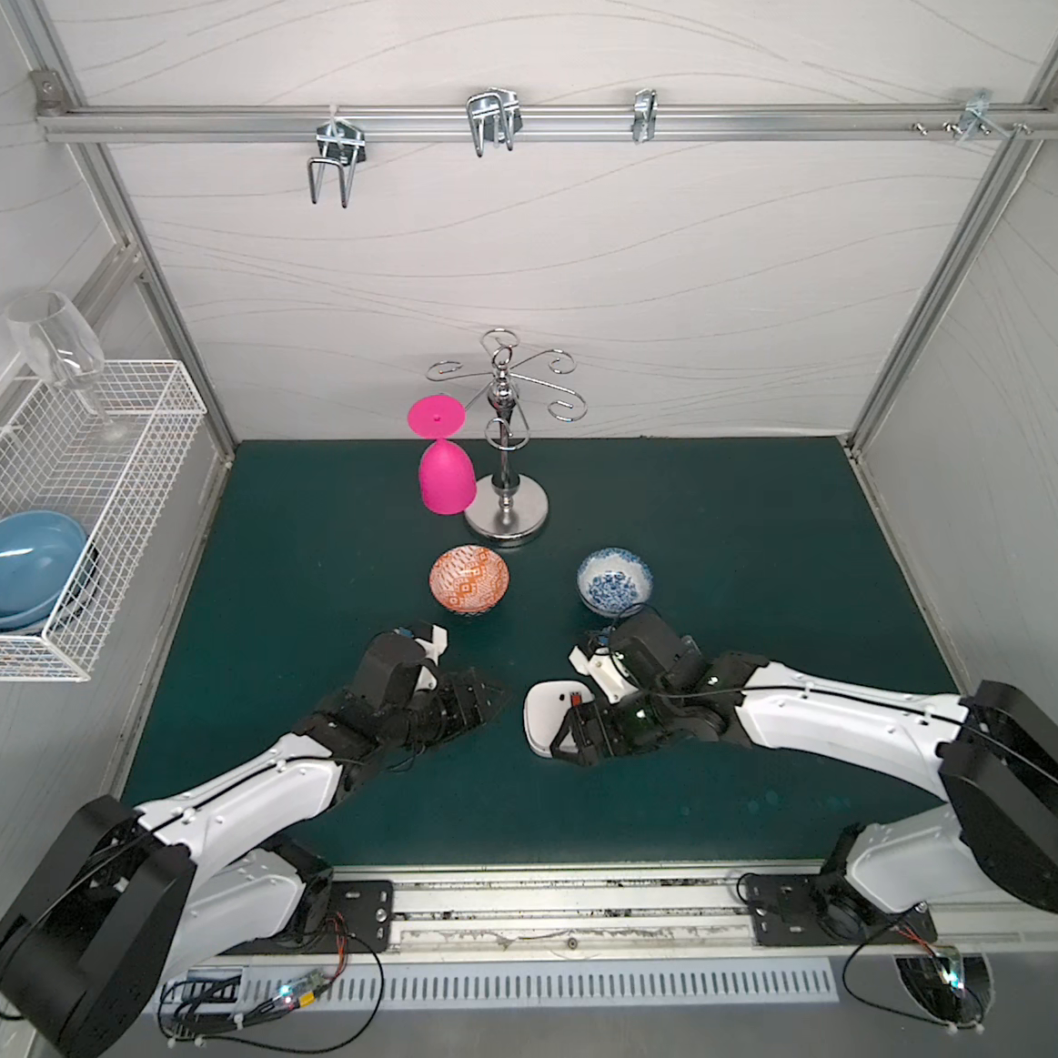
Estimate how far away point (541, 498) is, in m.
1.121
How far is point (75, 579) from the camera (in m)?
0.577
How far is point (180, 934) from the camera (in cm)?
44.0
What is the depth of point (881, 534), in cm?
111.3
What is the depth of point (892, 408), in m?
1.182
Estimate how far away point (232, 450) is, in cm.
123.4
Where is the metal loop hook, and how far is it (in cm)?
(494, 114), 77.8 cm
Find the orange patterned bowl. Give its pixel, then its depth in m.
(471, 579), 1.023 m
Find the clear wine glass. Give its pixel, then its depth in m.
(66, 355), 0.708 m
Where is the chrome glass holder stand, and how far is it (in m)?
(506, 506), 1.110 m
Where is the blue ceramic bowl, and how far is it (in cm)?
(8, 569), 62.6 cm
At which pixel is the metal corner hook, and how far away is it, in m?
(976, 114), 0.777 m
